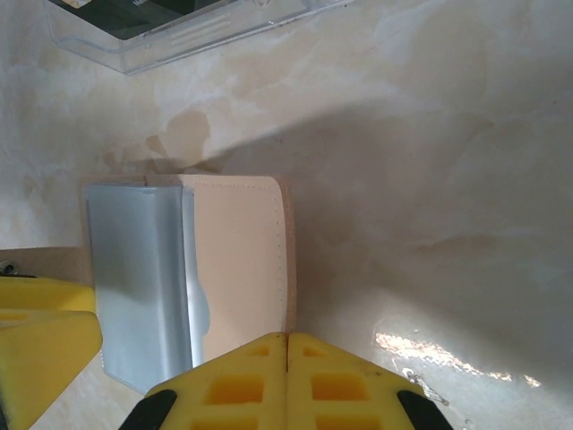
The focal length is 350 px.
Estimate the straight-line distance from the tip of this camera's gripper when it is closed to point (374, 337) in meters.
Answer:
0.035

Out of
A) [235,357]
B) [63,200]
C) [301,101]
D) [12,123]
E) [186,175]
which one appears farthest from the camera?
[12,123]

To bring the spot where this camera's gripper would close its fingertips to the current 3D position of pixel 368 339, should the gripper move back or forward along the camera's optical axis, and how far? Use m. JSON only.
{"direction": "forward", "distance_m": 0.022}

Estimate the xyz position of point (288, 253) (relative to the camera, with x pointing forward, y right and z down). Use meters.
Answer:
(0.115, 0.001, 0.011)

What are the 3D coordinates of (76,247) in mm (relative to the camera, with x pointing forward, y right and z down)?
(206, -124, 17)

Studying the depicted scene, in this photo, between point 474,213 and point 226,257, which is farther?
point 226,257

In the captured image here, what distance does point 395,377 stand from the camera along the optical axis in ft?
0.222

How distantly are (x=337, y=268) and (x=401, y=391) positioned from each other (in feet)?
0.189

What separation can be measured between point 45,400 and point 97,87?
0.141 metres

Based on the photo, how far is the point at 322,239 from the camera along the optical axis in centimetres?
12.0

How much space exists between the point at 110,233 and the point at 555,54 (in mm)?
170

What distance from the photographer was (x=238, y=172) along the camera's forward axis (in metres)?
0.135

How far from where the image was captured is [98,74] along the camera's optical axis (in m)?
0.174

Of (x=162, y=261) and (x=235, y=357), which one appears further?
(x=162, y=261)

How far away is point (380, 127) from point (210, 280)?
0.083 m

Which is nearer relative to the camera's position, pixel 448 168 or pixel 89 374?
pixel 448 168

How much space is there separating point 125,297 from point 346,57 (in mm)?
136

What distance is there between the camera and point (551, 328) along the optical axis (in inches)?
3.49

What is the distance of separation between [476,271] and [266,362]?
0.205 ft

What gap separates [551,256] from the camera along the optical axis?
0.086m

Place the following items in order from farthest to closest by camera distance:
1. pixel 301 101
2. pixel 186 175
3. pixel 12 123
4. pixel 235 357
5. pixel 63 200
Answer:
pixel 12 123, pixel 63 200, pixel 186 175, pixel 301 101, pixel 235 357

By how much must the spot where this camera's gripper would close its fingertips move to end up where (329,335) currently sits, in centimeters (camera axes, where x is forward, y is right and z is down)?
(3.0, 1.4, 0.6)

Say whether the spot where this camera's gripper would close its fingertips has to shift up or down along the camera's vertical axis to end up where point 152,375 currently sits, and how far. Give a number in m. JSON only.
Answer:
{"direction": "down", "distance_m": 0.035}

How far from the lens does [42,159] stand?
0.705ft

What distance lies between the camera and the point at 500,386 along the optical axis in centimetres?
9.7

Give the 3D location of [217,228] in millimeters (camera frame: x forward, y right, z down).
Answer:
(131, -26, 4)

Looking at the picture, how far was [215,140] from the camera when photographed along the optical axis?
0.139 metres
